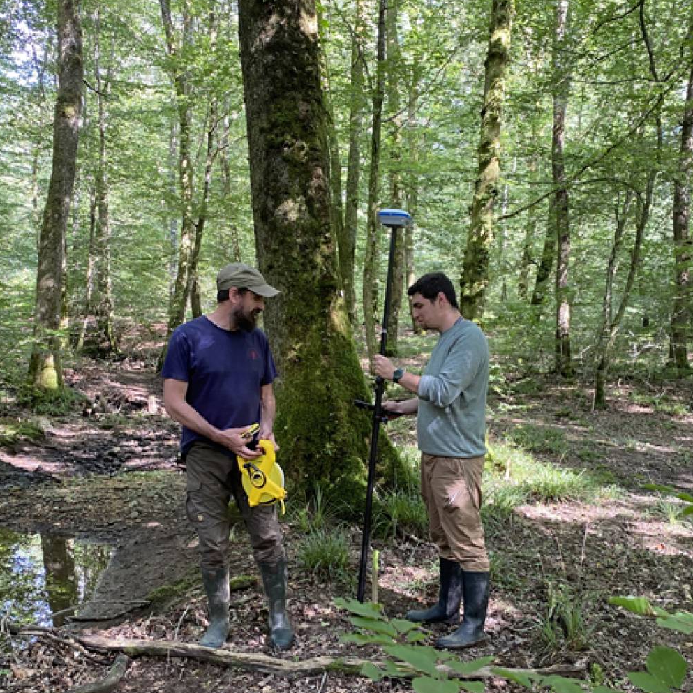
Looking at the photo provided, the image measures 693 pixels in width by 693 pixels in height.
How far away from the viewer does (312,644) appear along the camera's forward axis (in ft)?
10.4

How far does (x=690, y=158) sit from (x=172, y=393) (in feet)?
33.5

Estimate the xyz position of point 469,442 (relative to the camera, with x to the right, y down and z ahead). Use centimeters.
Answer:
(72, 56, 324)

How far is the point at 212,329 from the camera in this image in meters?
3.12

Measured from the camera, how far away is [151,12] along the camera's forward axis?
18863 millimetres

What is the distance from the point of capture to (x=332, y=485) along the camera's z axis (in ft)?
14.9

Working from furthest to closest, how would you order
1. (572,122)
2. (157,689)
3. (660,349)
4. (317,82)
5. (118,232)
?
1. (572,122)
2. (118,232)
3. (660,349)
4. (317,82)
5. (157,689)

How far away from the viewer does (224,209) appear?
15.0 meters

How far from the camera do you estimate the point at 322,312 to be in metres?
4.72

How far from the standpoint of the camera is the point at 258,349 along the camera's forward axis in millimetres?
3324

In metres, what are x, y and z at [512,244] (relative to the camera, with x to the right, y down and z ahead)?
(6.67, -4.10, 22.02)

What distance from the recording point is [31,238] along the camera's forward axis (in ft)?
72.3

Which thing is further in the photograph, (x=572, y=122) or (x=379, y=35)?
(x=572, y=122)

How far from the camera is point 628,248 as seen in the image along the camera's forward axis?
37.7ft

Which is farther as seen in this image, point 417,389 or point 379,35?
point 379,35

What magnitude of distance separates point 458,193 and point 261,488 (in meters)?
17.5

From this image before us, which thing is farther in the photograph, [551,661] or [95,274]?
[95,274]

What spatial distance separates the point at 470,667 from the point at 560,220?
11938 mm

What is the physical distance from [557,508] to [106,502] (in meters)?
4.88

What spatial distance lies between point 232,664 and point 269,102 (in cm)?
405

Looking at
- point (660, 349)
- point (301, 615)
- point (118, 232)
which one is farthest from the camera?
point (118, 232)

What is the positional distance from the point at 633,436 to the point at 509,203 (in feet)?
27.1

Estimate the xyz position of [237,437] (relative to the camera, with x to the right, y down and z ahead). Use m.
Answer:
(-0.60, 0.50, 3.05)
